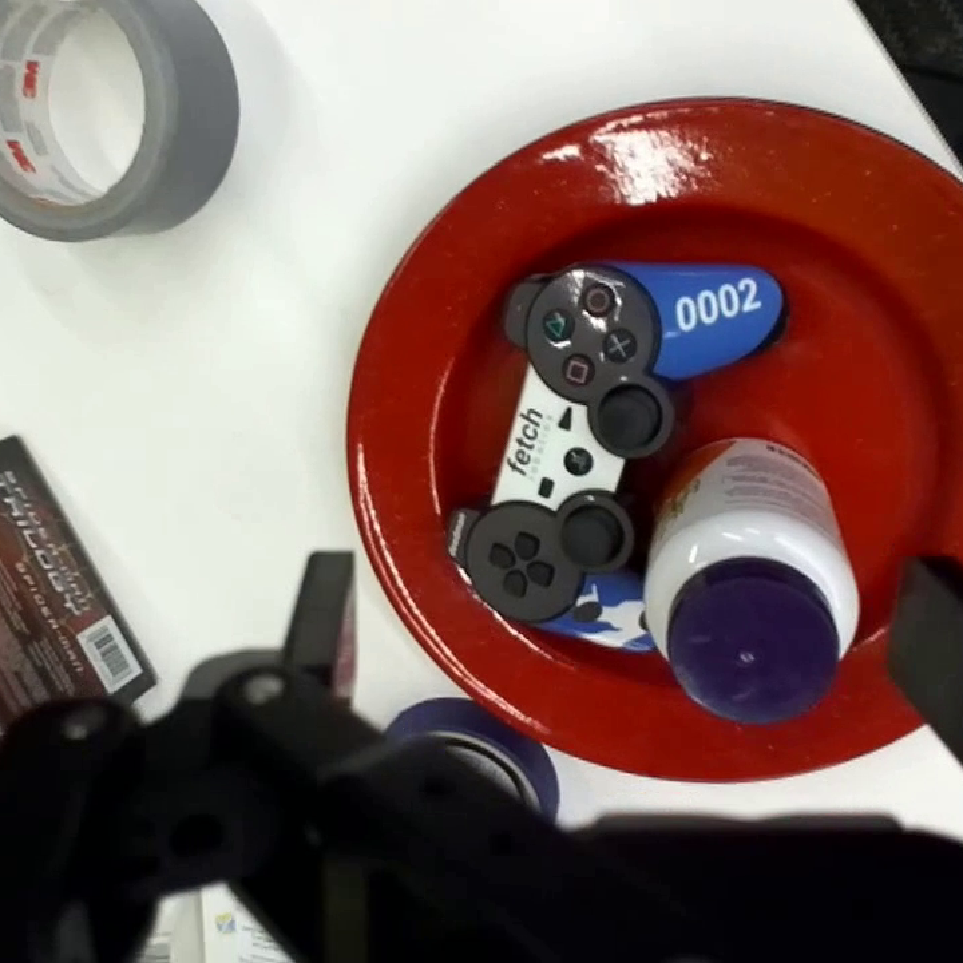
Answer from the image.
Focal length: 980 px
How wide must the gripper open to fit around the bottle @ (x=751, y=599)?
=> Roughly 0.062 metres.
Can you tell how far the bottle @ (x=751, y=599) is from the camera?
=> Roughly 0.281 metres.
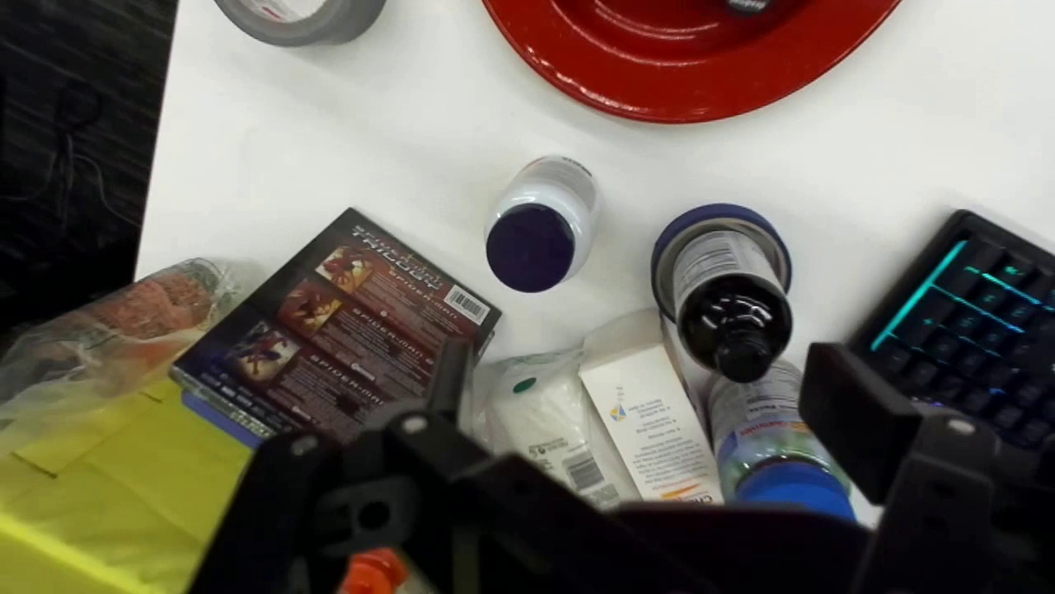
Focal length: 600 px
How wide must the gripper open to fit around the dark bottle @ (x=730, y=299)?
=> Roughly 0.062 metres.
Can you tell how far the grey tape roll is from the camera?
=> Roughly 0.373 metres.
